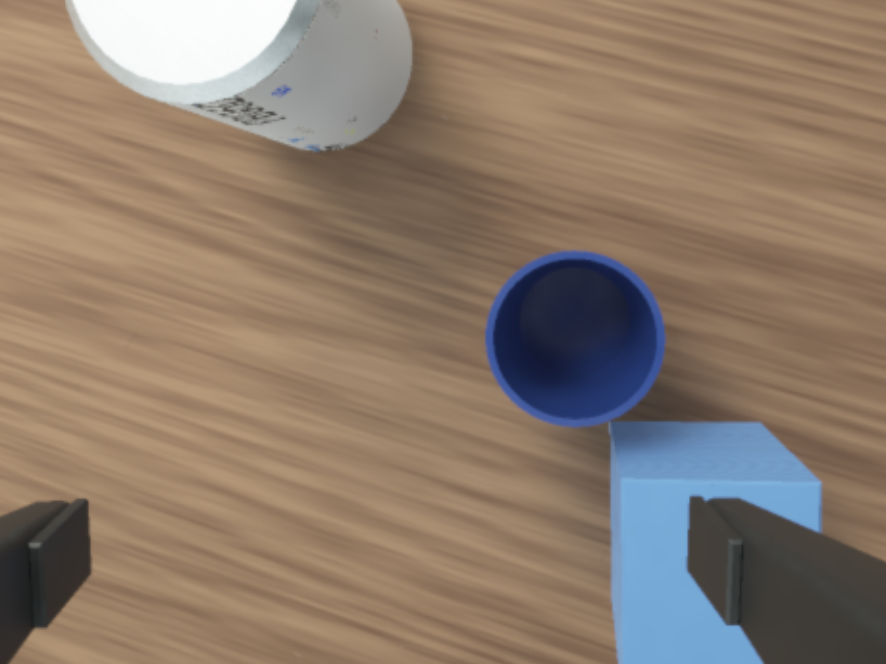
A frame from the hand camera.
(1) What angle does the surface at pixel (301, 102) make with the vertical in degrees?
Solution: 0°
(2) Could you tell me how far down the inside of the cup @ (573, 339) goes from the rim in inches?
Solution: 2.4 in
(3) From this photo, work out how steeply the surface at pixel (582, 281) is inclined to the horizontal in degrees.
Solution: 0°
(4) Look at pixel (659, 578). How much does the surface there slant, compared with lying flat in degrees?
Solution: 0°
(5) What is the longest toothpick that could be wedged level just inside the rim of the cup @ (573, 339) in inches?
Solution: 1.8 in
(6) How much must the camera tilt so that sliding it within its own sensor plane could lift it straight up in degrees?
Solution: 80°
